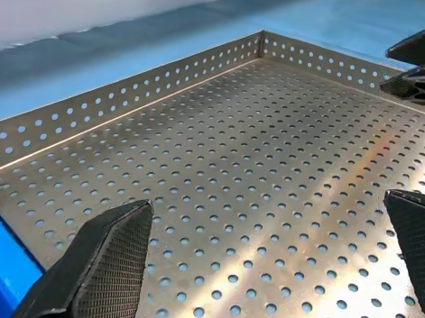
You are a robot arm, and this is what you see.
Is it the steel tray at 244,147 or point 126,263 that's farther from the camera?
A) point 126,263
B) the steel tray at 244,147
B) the steel tray at 244,147
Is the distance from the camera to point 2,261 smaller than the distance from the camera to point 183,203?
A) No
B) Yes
B) Yes
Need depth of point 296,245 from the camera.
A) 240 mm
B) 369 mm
A) 240 mm
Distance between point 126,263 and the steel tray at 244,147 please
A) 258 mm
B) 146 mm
A) 258 mm
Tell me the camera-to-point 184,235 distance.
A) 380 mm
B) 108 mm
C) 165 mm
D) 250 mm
D) 250 mm
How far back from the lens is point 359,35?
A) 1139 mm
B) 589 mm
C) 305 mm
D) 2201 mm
B) 589 mm
